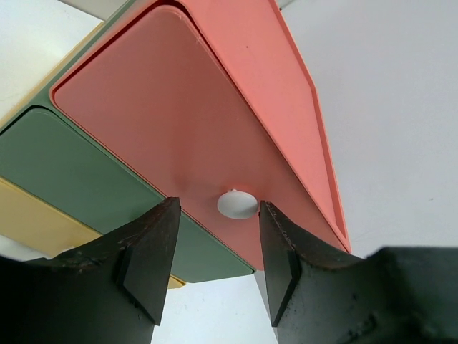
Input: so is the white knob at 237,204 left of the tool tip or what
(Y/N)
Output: N.
